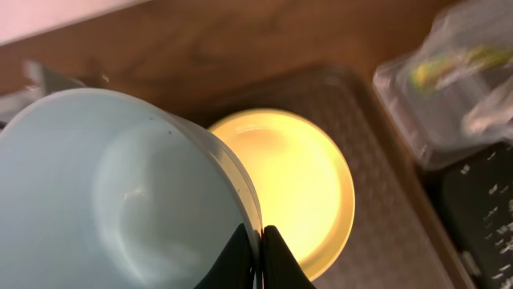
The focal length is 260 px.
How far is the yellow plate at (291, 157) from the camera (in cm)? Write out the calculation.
Actual size ≈ 17.9 cm
Opposite edges: (257, 109), (338, 254)
Size in the image = √((338 − 257)² + (254 − 109)²) = 166 px
Distance = focal length × actual size / size in the image = 260 × 17.9 / 166 = 28.0 cm
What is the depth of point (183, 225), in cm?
14.2
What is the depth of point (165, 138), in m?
0.138
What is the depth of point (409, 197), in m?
0.298
